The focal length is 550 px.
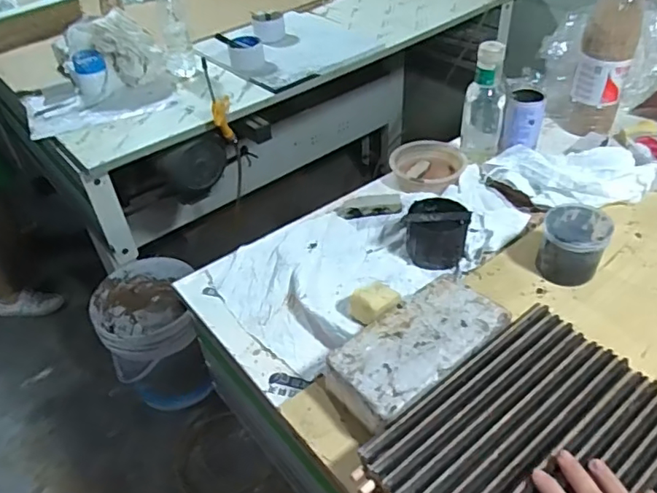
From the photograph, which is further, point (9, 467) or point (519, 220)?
point (9, 467)

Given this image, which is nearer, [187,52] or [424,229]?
[424,229]

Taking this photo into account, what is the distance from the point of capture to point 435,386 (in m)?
0.559

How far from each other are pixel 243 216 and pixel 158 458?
88.9 centimetres

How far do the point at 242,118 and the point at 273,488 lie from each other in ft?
3.059

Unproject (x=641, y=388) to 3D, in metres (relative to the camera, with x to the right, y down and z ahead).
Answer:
(0.315, 0.143, 0.548)

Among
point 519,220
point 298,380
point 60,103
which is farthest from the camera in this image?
point 60,103

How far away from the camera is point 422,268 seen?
79.8 cm

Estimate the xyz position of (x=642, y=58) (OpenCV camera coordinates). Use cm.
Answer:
(61.1, -36.4, 108.6)

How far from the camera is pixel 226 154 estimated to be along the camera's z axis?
1364mm

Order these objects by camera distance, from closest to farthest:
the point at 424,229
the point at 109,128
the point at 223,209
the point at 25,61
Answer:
the point at 424,229, the point at 109,128, the point at 25,61, the point at 223,209

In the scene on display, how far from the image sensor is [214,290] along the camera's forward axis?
0.788 m

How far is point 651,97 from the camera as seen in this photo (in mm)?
1097

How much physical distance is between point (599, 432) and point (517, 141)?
0.571 meters

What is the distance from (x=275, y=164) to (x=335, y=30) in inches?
21.57

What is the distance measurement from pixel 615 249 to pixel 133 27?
1105 millimetres

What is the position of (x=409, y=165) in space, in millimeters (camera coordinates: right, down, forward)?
(143, -142, 976)

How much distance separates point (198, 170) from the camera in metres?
1.295

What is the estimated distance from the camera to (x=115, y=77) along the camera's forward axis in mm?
1291

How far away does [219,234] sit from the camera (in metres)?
2.085

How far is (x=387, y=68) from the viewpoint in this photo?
2.042 meters

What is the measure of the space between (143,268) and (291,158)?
640mm

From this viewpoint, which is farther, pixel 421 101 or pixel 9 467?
pixel 421 101
